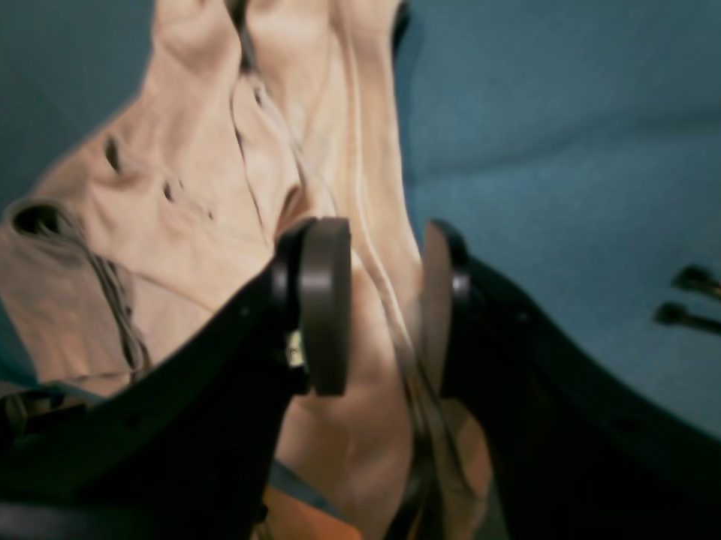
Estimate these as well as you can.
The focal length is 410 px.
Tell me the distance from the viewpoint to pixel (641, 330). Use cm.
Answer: 10.4 cm
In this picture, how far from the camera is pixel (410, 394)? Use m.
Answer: 0.131 m
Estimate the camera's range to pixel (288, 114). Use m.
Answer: 0.148 m
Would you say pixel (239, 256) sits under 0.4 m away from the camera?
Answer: yes
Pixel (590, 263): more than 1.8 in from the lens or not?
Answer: yes
